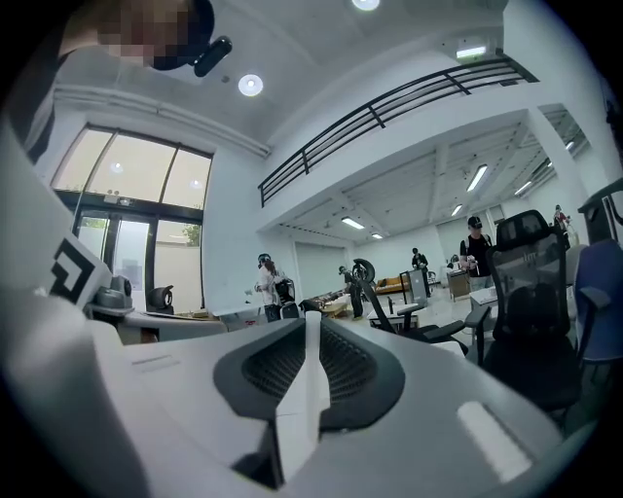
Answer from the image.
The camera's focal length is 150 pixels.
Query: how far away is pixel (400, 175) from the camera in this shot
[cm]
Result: 227.7 centimeters.
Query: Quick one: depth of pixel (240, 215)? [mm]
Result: 3117 millimeters.
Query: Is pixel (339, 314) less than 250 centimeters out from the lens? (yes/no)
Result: No.
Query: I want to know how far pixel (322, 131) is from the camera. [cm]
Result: 237.7 centimeters.
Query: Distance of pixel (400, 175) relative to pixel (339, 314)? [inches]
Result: 149.0 inches.
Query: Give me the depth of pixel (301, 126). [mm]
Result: 3013 millimeters.
